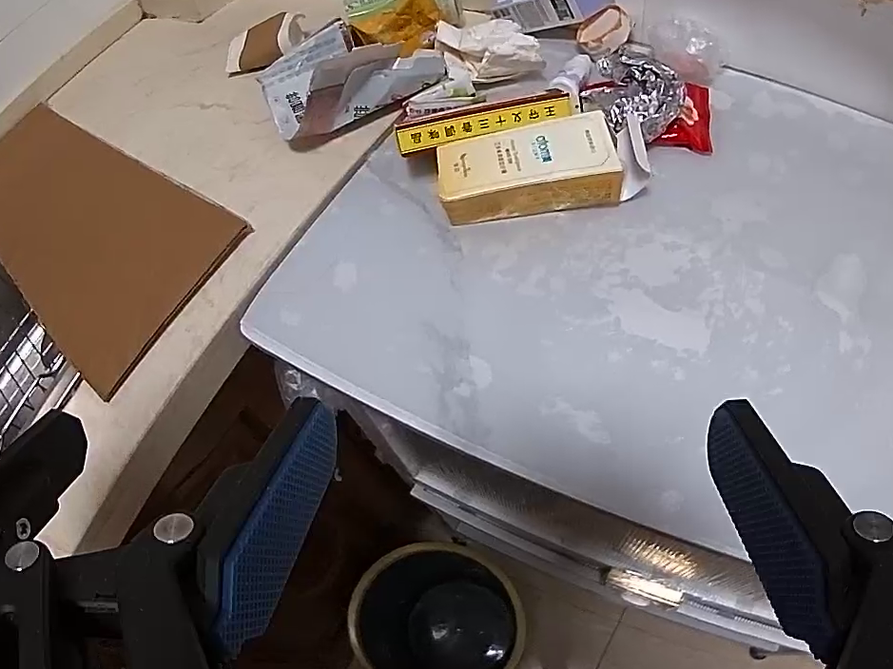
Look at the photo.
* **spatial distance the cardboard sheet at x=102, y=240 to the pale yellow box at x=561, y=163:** 421 mm
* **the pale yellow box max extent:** 129 mm
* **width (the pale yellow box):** 66 mm
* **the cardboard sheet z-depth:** 454 mm
